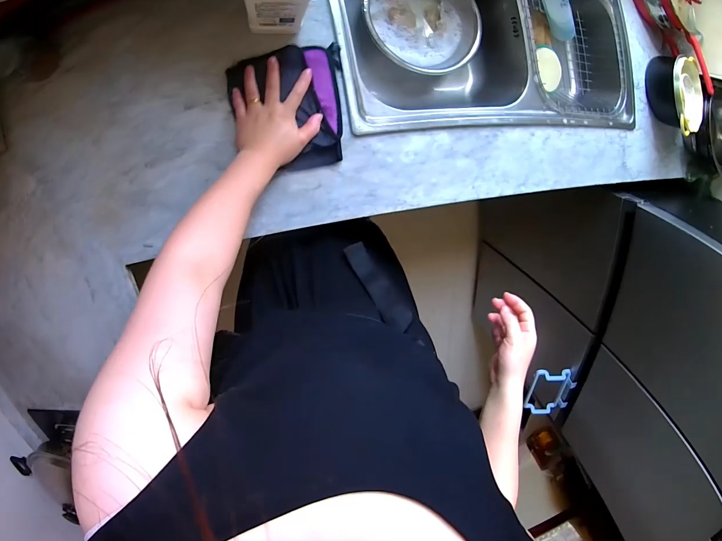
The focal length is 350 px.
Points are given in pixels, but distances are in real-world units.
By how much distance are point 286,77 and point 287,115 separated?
5.9 centimetres

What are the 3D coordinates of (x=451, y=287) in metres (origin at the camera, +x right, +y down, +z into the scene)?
(0.586, 0.107, 2.217)

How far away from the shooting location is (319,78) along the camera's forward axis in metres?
0.472

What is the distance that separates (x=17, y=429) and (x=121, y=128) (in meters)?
1.049

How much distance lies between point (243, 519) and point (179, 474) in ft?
0.138

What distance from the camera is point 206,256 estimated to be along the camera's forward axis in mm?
340

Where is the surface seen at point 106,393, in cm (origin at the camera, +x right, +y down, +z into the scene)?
(-16.4, 8.3, 17.7)

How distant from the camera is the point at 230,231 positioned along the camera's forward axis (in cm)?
38.5

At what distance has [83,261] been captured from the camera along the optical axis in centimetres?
51.6

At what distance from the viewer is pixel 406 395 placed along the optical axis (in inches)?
11.43

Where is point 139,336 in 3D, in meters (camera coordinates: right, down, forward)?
(-0.171, 0.052, 0.233)

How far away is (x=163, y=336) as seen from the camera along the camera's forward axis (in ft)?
0.783

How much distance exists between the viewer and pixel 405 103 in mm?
756

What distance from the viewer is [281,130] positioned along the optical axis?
0.475 metres

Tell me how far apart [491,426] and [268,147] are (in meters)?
0.501

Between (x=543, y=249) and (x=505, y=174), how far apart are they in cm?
106.5

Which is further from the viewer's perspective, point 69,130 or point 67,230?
point 67,230

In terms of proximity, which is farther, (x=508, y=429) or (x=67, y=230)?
(x=67, y=230)

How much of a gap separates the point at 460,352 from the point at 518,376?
1460 millimetres

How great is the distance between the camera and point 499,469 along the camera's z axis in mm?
413
